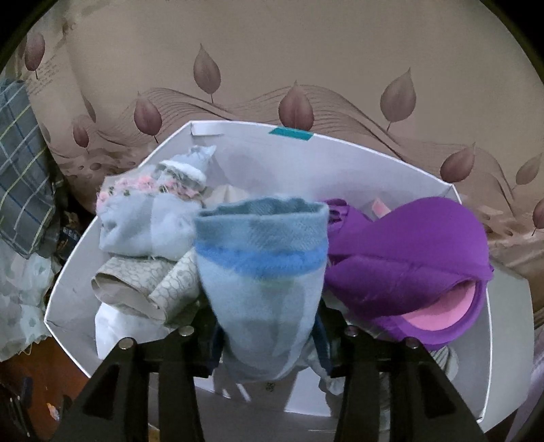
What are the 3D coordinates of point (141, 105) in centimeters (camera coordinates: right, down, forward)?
(-24.0, -24.4, 28.5)

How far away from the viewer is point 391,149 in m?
0.277

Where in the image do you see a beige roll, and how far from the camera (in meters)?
[146,289], 0.083 meters

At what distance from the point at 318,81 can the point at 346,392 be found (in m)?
0.317

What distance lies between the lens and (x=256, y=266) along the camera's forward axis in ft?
0.220

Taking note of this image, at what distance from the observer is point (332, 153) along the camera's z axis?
0.174 m

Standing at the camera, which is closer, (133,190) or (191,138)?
(133,190)

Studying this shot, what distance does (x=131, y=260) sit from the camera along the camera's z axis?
95 mm

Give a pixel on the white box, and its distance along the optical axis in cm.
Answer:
(391, 170), 16.5 cm

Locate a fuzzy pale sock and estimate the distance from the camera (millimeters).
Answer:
(146, 218), 95 millimeters

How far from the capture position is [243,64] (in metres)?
0.224

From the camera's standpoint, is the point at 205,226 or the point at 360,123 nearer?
the point at 205,226

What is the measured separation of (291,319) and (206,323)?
1.47 inches

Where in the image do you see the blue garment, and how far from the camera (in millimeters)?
[262,272], 68 millimeters

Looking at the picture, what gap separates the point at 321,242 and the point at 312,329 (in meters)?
0.046

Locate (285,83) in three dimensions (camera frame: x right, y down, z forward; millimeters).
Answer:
(25, -217, 241)

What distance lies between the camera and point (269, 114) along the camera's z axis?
0.977 ft

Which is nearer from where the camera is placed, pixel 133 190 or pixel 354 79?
pixel 133 190

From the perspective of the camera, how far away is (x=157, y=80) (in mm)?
247

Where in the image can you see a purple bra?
(408, 262)

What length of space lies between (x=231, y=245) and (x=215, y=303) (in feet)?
0.091

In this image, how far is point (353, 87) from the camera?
0.214 m
